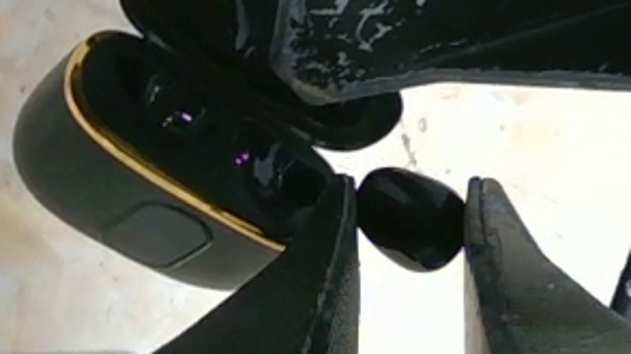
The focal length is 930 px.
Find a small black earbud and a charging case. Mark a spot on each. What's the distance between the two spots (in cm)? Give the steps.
Small black earbud: at (411, 211), depth ≈ 14.0 cm
Charging case: at (170, 138), depth ≈ 14.2 cm
Gap in the image plane ≈ 3.8 cm
Depth gap = 14.2 − 14.0 = 0.2 cm
Distance = √(gap in the image plane² + depth gap²) = √(3.8² + 0.2²) = 3.8 cm
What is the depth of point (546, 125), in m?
0.298
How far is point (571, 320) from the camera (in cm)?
9.0
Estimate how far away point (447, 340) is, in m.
0.269
